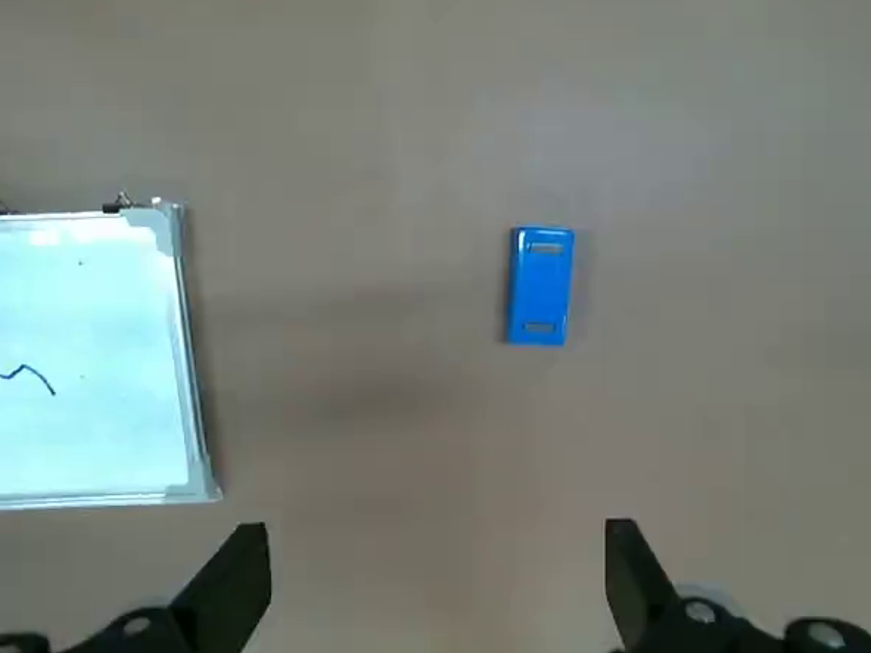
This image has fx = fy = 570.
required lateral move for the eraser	right
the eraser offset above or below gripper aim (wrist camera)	up: 1.9 inches
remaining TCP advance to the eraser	14.6 inches
